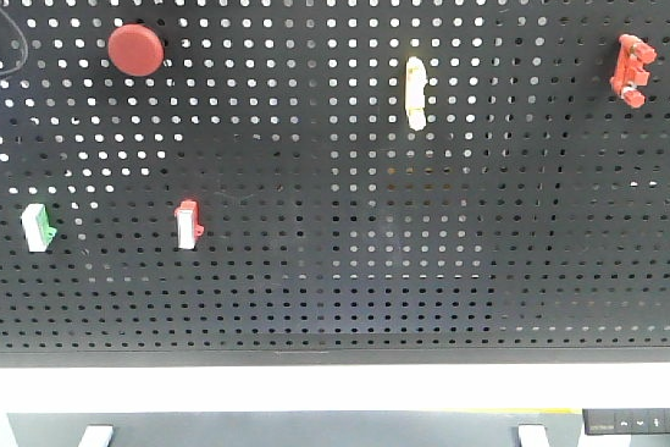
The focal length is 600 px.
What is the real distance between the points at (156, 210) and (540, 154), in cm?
32.7
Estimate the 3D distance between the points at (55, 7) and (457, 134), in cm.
32.0
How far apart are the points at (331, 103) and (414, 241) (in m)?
0.15
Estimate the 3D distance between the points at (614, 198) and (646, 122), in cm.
7.2
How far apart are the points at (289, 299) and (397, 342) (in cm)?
11.6
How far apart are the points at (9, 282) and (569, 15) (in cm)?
53.4
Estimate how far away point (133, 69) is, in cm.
44.1
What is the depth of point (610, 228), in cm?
52.9
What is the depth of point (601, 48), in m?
0.46
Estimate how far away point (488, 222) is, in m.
0.52
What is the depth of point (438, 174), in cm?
50.2
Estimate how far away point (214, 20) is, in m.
0.45
